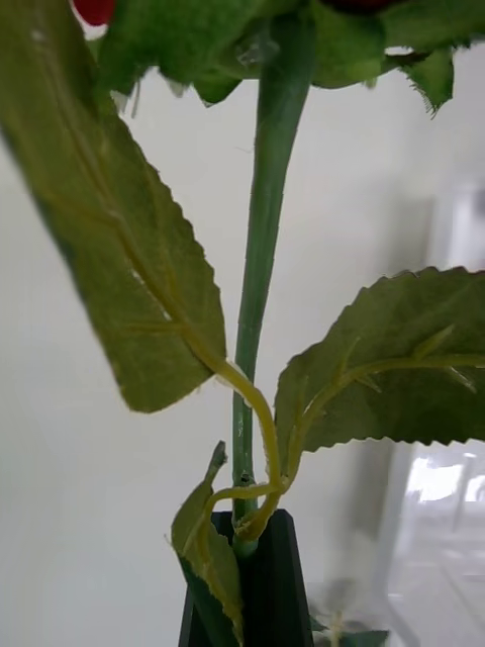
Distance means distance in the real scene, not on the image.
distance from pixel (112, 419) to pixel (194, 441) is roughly 65 millimetres
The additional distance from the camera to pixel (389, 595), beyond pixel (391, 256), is 75 millimetres.
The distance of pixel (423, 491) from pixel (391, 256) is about 206 millimetres.
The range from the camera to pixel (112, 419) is 302 millimetres.
